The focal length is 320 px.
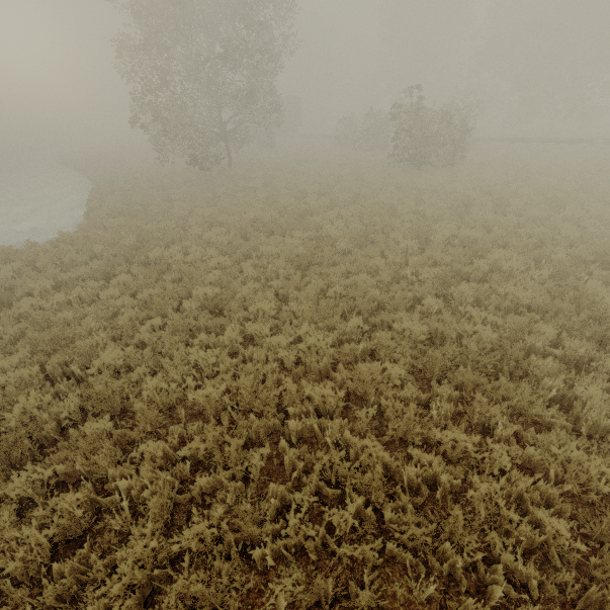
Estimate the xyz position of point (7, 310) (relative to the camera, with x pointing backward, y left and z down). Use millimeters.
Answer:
(-8375, 7678, 125)

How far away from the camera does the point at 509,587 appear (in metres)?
3.23

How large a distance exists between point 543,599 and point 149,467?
4747 mm

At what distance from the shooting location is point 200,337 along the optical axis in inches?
272

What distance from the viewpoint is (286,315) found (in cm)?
771

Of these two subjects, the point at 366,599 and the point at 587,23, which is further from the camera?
the point at 587,23

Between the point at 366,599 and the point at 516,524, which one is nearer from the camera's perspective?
the point at 366,599

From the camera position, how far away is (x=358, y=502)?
3.72m

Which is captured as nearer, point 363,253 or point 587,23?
point 363,253

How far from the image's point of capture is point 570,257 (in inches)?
343

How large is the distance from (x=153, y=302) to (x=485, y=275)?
28.6 ft

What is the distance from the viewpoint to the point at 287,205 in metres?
15.9

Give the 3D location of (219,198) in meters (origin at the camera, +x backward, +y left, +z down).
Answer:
(-18.44, 4.90, -6.08)

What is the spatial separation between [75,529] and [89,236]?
12.4 metres

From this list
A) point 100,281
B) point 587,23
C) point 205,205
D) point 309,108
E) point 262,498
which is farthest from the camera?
point 309,108

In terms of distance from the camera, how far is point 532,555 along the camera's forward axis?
11.8 ft

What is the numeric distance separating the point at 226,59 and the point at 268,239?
1249cm

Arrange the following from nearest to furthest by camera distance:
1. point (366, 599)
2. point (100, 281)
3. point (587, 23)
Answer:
point (366, 599), point (100, 281), point (587, 23)

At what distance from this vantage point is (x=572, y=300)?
674 cm

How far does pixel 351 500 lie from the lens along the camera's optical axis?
4027mm
